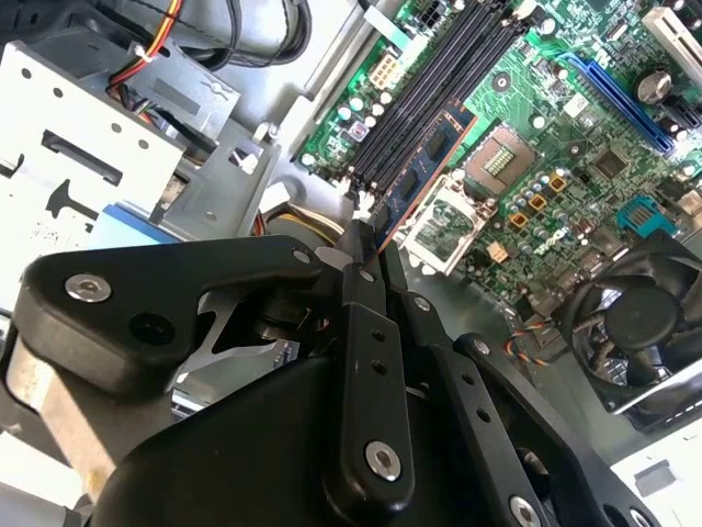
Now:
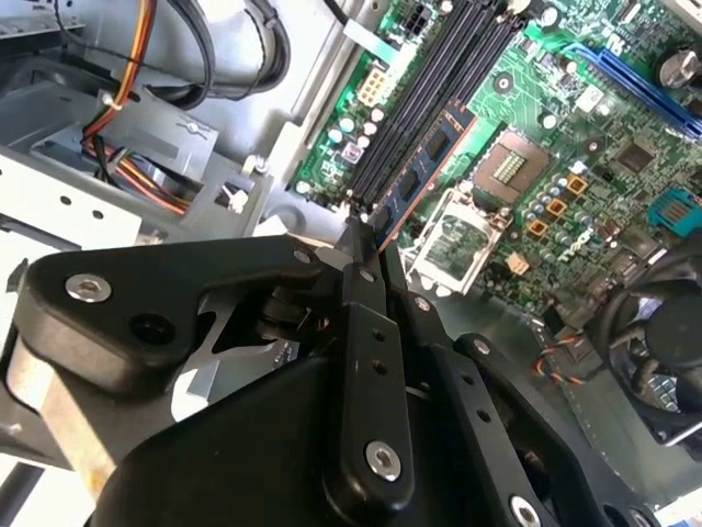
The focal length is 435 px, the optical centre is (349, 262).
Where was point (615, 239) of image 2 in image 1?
[586, 238]
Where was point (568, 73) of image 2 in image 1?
[560, 79]
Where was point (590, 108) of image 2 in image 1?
[576, 114]
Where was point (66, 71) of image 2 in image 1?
[101, 20]
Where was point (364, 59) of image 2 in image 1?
[379, 45]
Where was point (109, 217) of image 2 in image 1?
[153, 148]
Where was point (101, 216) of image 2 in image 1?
[146, 146]
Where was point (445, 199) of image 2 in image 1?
[438, 184]
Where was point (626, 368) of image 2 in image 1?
[586, 351]
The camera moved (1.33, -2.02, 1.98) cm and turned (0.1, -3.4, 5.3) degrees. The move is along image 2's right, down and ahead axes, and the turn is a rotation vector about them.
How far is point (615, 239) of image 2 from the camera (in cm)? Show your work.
Match in image 1: (586, 238)
Lens distortion: small
With the camera's turn undone = (586, 238) rotated by (-0.1, 3.4, -5.3) degrees = (617, 214)
Shift in y = 214 - 239 = -25 px
Pixels from centre = 214 - 262 = -48 px
Depth = (focal length * move down - pixels from centre * move ahead) / shift = (435 * (-2.02) - (-48) * 1.98) / (-25) = (-878.7 - (-95.04)) / (-25) = -783.66 / (-25) = 31.3 cm
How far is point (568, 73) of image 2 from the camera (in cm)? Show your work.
Match in image 1: (560, 79)
Lens distortion: small
With the camera's turn undone = (560, 79) rotated by (-0.1, 3.4, -5.3) degrees = (574, 54)
Shift in y = 54 - 73 = -19 px
Pixels from centre = 54 - 262 = -208 px
Depth = (focal length * move down - pixels from centre * move ahead) / shift = (435 * (-2.02) - (-208) * 1.98) / (-19) = (-878.7 - (-411.84)) / (-19) = -466.86 / (-19) = 24.6 cm
